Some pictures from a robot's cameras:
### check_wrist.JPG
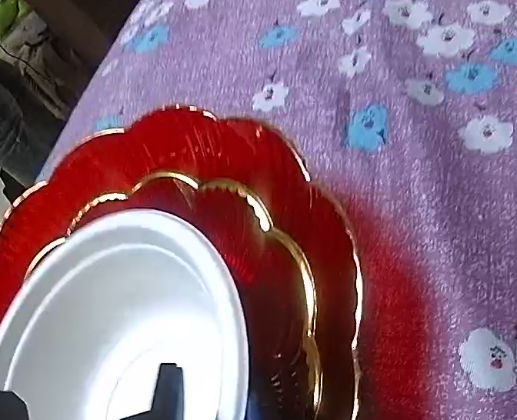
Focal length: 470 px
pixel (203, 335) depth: 154mm
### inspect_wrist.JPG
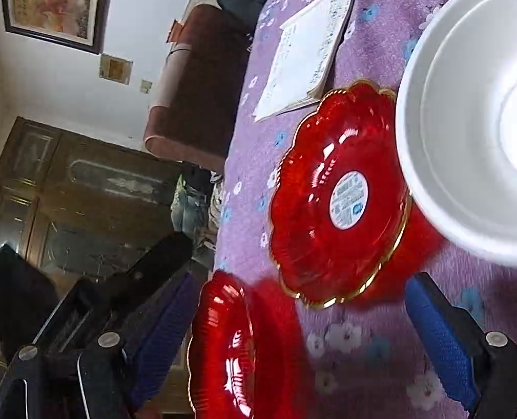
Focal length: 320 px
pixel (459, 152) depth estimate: 124mm
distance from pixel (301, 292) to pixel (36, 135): 3746mm
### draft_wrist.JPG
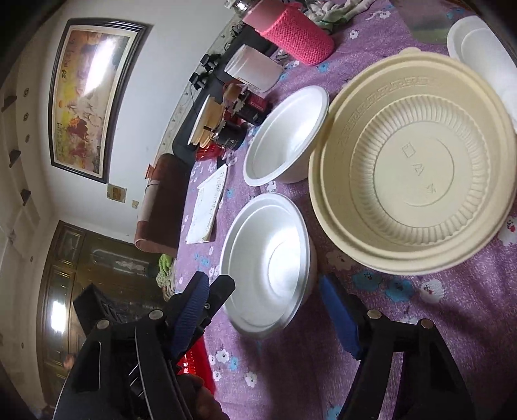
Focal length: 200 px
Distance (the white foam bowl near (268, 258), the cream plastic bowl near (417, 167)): 166mm
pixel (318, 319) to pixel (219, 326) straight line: 188mm
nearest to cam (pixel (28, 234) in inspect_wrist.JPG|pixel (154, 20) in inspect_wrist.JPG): Pixel (154, 20) in inspect_wrist.JPG
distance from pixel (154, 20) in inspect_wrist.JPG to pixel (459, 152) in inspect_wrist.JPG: 2240mm
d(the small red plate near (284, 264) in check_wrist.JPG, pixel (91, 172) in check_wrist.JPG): 107mm
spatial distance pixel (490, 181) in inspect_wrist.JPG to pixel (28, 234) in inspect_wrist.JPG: 3423mm
